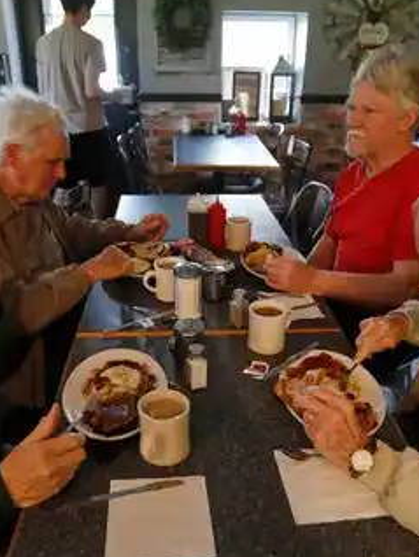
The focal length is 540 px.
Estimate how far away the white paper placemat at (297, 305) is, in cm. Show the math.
Endpoints: (263, 295), (324, 316)
Real size ≈ 19.2 cm
Size in pixels = √((324 − 263)² + (316 − 295)²) = 65 px
Distance = focal length × real size ÷ size in pixels = 540 × 19.2 ÷ 65 = 159.5 cm
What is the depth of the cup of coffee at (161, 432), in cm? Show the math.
Endpoints: (164, 388), (164, 467)
Real size ≈ 14.3 cm
Size in pixels = 467 − 388 = 79 px
Distance = focal length × real size ÷ size in pixels = 540 × 14.3 ÷ 79 = 97.7 cm
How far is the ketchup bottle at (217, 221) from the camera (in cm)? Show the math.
Endpoints: (217, 197), (217, 252)
Real size ≈ 21.1 cm
Size in pixels = 252 − 197 = 55 px
Distance = focal length × real size ÷ size in pixels = 540 × 21.1 ÷ 55 = 207.2 cm
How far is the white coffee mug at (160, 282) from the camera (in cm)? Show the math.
Endpoints: (172, 255), (161, 302)
Real size ≈ 14.4 cm
Size in pixels = √((172 − 161)² + (302 − 255)²) = 48 px
Distance = focal length × real size ÷ size in pixels = 540 × 14.4 ÷ 48 = 162.0 cm
